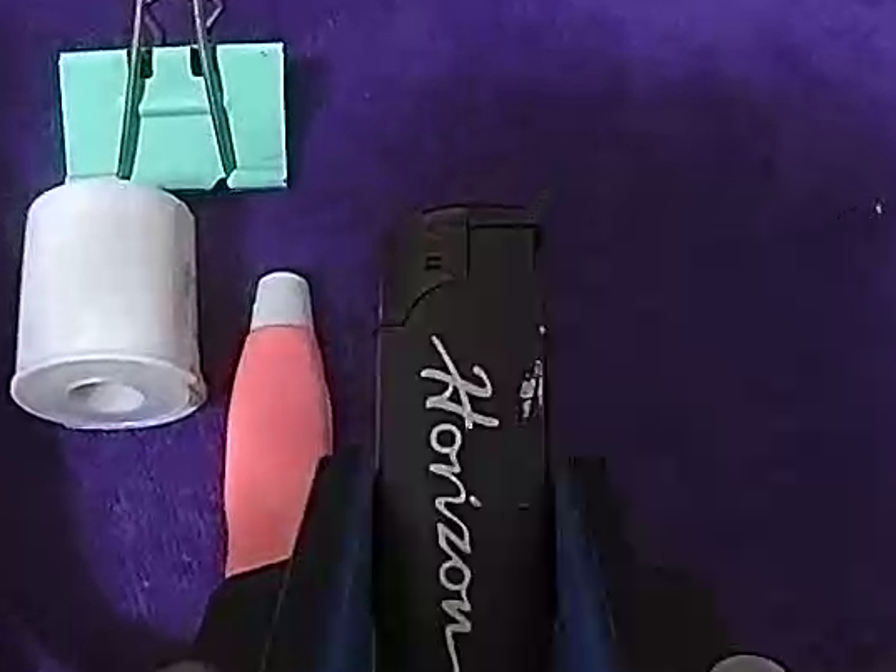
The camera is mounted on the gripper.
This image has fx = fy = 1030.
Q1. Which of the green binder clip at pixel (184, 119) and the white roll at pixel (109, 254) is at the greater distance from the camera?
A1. The green binder clip is the farther one.

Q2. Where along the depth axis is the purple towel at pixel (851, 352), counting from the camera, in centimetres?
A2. 18.8 cm.

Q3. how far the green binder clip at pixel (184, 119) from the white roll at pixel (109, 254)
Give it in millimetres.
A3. 39 mm or so.

